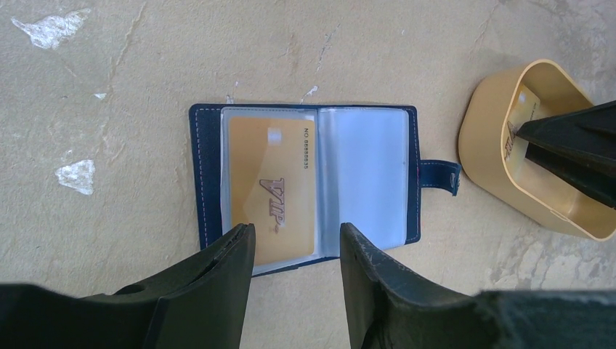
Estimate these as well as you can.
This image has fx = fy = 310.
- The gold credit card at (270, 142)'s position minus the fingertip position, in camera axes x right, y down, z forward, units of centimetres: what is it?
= (-1.6, -4.5, 3.0)
